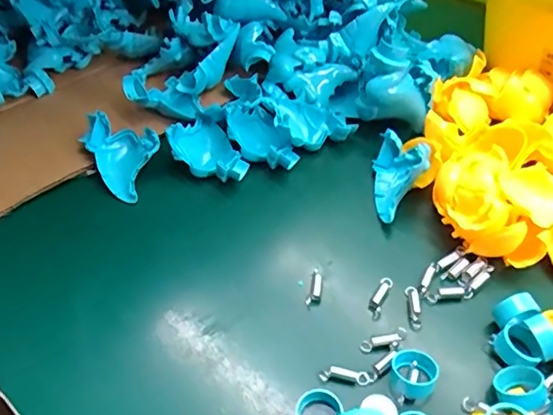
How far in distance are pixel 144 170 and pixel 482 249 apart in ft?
0.840

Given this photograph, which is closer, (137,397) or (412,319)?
(412,319)

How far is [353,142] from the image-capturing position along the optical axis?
44.0cm

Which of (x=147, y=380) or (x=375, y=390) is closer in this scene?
(x=375, y=390)

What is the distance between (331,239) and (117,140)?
217 millimetres

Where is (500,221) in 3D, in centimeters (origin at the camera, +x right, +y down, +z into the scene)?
(13.8, 0.9, 32.2)

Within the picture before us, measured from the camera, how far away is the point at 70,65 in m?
0.502

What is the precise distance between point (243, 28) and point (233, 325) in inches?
12.10

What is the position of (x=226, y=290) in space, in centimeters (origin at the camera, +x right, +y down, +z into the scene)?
(-5.2, 8.6, 54.6)

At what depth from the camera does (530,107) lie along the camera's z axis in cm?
41.3

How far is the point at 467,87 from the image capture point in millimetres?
428

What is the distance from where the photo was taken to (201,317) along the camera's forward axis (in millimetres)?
561

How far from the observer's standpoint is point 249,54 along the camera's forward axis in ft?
1.476

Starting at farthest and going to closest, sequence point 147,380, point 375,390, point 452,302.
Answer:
point 147,380 → point 452,302 → point 375,390

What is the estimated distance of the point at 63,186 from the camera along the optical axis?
41.2 centimetres

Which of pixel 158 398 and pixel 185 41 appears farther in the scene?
pixel 158 398

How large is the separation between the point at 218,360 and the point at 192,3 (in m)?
0.373

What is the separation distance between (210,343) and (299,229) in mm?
178

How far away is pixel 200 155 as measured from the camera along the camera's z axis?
1.374 ft

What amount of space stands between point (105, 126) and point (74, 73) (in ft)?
0.417

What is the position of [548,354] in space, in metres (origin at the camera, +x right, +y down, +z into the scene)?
(0.151, 0.081, 0.290)

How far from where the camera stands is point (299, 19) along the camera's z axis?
480 millimetres

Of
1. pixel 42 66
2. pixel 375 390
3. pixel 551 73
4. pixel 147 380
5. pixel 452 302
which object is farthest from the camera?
pixel 147 380
